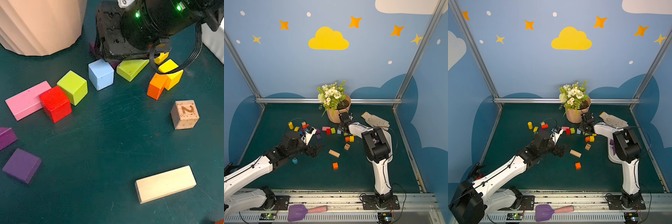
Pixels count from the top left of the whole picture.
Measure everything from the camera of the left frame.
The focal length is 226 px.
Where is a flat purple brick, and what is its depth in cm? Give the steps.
Location: (22, 165)
Opposite edges: (9, 158), (35, 172)
Apparent size = √((35 − 9)² + (172 − 158)²) = 30 px
Actual size ≈ 3.4 cm
Distance from the camera = focal length × actual size ÷ apparent size = 226 × 3.4 ÷ 30 = 25.6 cm
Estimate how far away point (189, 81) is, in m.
0.391
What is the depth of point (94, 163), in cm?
29.3
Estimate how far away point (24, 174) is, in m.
0.259
